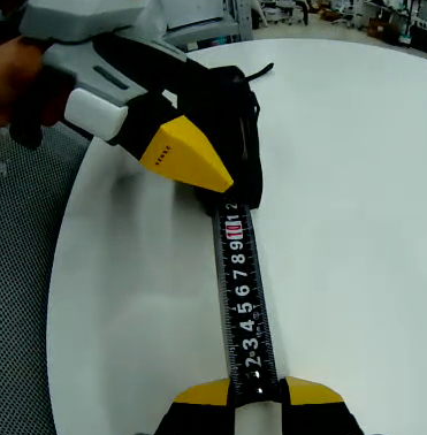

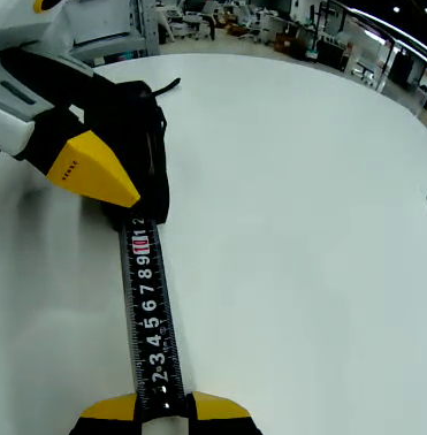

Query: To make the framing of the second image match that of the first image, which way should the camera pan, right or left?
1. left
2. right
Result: 1.
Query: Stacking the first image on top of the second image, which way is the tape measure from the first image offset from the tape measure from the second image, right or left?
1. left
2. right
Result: 2.
